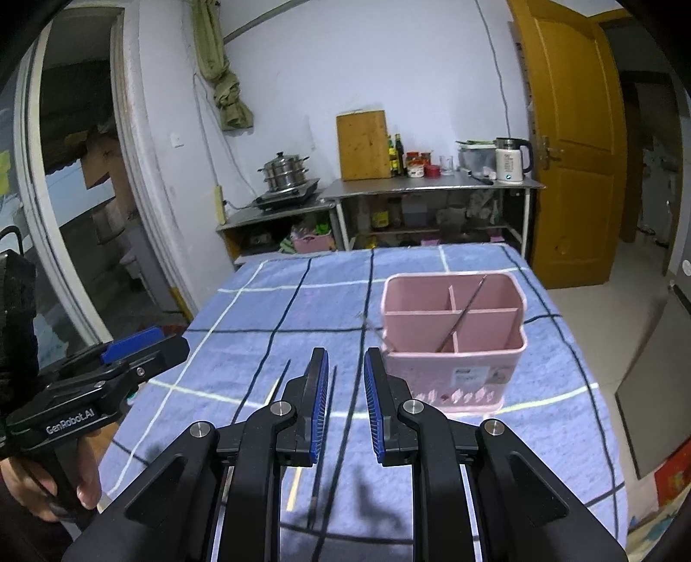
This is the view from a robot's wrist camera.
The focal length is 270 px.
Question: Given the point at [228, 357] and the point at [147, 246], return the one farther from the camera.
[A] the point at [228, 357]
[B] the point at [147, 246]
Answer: [B]

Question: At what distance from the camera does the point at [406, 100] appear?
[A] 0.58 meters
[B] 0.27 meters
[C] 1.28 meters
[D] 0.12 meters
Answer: [C]

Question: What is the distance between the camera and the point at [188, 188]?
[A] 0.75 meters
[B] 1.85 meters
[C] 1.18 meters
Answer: [C]

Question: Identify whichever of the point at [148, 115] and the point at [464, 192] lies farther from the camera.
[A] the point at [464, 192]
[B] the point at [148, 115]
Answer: [A]

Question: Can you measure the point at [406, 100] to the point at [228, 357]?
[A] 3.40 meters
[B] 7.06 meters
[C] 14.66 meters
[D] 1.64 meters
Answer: [D]

